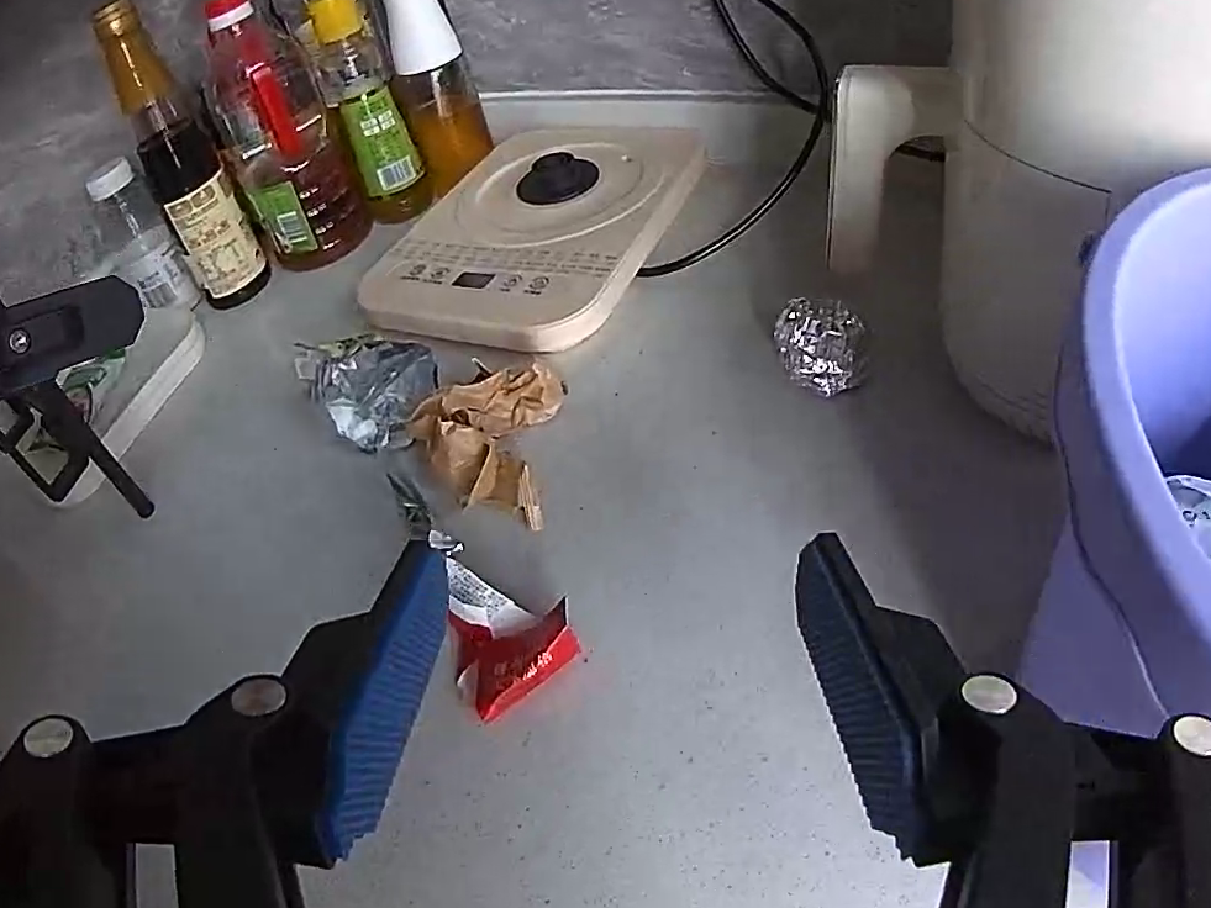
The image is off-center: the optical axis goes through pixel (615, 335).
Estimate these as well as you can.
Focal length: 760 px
Prompt: Give three numbers, x, y, z, in mm: the position of the cream air fryer relative to the camera, with axes x forward, y left, z up.
Response: (169, -165, 86)

Prompt: quick one: x, y, z of the foil ball from the camera in mm? axes x forward, y left, z up.
Response: (335, -91, 2)

